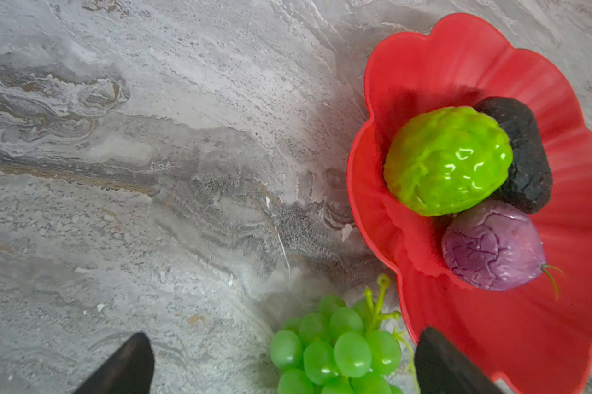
The TCP must translate sideways to align with the red scalloped fruit bowl at (530, 337), by 18 centimetres to the right.
The bumpy lime-green ball at (447, 160) is located 15 centimetres from the end effector's fingertips.
Ignoring sideways offset, the red scalloped fruit bowl at (530, 337) is ahead of the fingertips along the tool axis by 8 centimetres.
